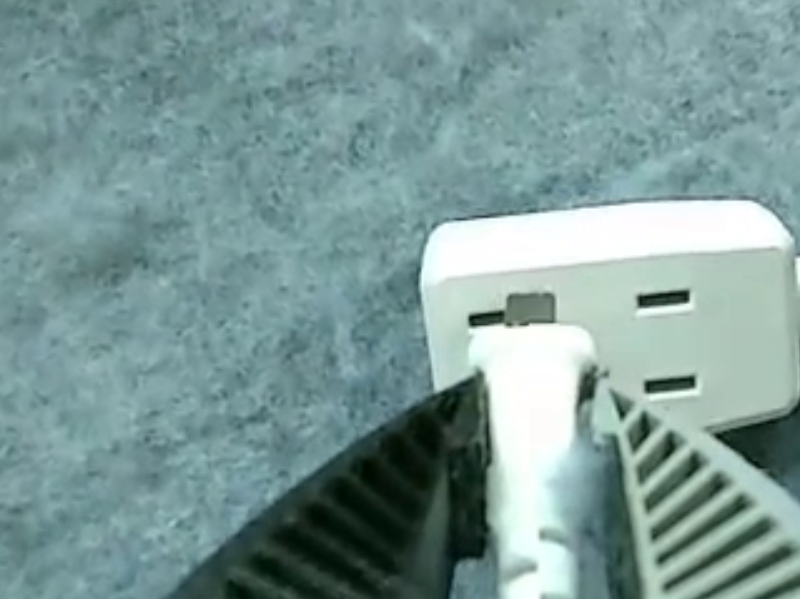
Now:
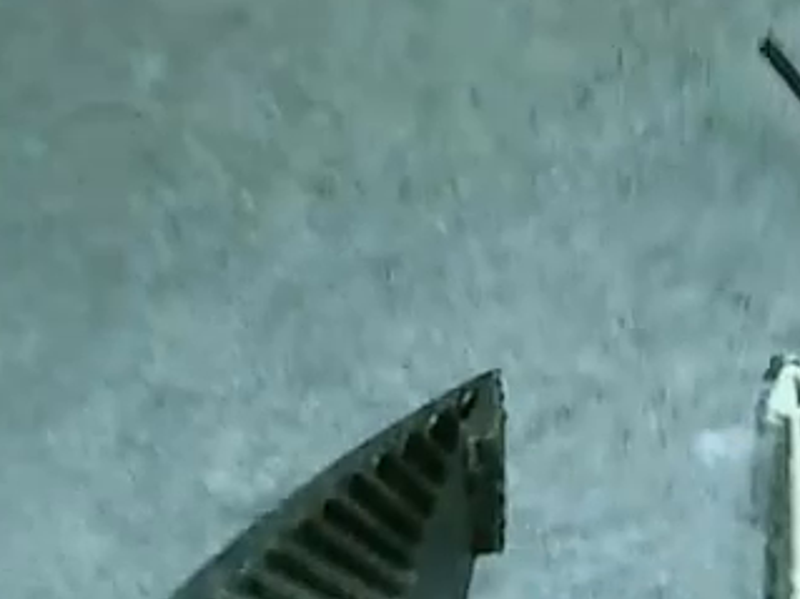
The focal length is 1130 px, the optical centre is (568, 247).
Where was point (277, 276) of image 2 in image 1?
out of view
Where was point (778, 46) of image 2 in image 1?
out of view
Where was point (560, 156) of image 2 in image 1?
out of view
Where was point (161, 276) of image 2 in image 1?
out of view
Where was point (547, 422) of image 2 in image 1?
[498, 58]
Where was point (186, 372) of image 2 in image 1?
[1, 111]
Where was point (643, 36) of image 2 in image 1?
out of view
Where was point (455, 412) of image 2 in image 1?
on the gripper
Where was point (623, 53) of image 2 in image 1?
out of view
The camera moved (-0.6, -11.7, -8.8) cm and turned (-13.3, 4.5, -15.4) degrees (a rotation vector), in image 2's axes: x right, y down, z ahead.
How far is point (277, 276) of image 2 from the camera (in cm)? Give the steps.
Same point in image 1: out of view, so can't triangulate
Estimated depth ≈ 25.8 cm
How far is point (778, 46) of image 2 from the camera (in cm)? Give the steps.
Same point in image 1: out of view, so can't triangulate
Estimated depth ≈ 27.4 cm
